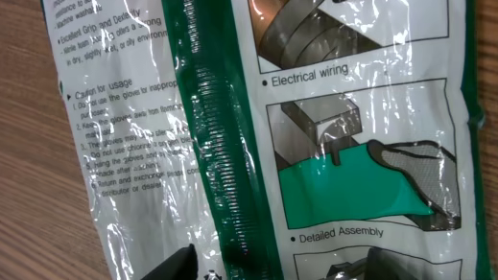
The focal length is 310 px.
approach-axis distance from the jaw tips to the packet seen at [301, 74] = 15 millimeters
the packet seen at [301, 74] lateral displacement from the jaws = right 6 millimeters
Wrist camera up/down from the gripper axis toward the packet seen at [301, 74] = up
